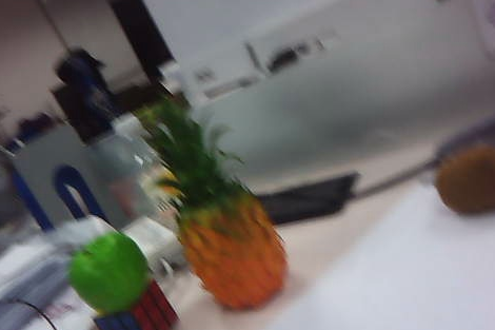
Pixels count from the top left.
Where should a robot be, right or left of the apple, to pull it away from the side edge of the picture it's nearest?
right
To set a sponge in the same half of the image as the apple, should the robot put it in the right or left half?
left
